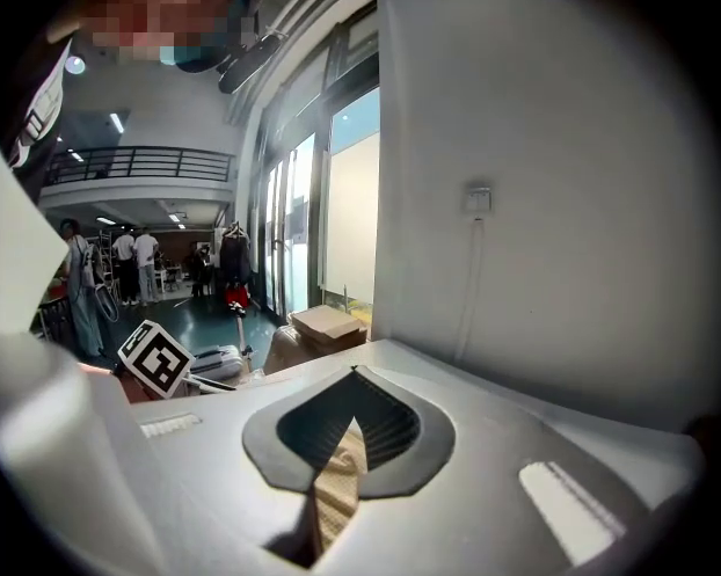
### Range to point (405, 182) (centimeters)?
57.9 centimeters

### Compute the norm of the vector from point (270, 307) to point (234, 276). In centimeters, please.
71.8 centimeters

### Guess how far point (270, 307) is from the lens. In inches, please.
95.3 inches

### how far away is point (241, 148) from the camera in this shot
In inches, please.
101.0 inches

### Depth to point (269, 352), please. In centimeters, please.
78.8 centimeters

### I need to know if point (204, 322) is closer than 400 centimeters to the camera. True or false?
True

